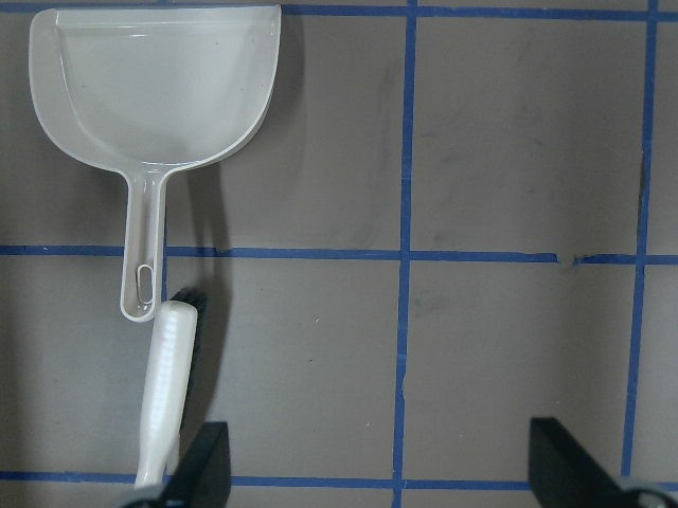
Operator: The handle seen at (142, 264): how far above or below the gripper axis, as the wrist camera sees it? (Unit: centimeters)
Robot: 2.4 up
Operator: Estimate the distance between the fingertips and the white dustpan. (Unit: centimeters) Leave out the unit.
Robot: 43.3
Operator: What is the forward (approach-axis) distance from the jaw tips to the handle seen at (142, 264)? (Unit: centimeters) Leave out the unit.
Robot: 25.9
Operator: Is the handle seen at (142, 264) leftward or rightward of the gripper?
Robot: left
